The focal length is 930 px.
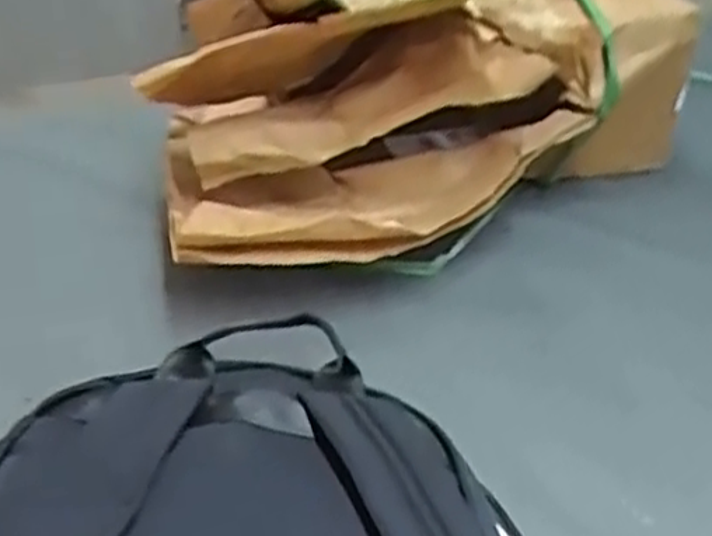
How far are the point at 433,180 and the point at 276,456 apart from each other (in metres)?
0.33

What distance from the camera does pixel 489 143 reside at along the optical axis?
0.75 m

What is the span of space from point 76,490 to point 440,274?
1.024ft

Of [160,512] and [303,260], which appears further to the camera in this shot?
[303,260]

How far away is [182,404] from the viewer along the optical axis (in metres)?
0.52

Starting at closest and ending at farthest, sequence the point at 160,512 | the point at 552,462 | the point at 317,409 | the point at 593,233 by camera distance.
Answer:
1. the point at 160,512
2. the point at 317,409
3. the point at 552,462
4. the point at 593,233

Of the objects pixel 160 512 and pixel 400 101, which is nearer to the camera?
pixel 160 512

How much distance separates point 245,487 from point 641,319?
0.32 metres

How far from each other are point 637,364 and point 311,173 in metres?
0.29

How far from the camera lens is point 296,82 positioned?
2.589ft

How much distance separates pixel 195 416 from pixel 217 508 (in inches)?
2.39

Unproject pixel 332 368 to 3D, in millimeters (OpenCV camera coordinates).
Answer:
(-14, 60, 562)

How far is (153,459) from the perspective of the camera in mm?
496

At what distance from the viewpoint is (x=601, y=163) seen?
78.2 cm

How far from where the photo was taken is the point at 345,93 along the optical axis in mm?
792

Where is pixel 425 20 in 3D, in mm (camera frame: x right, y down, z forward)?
(55, -198, 734)

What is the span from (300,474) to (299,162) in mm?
302

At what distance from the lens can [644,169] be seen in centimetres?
79.7

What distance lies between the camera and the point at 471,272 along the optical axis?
68.3 centimetres

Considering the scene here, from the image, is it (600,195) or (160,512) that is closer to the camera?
(160,512)

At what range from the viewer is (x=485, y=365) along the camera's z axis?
2.155 feet

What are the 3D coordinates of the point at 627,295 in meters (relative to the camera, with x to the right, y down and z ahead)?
(0.197, 0.020, 0.669)

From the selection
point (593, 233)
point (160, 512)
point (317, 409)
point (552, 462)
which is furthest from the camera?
point (593, 233)
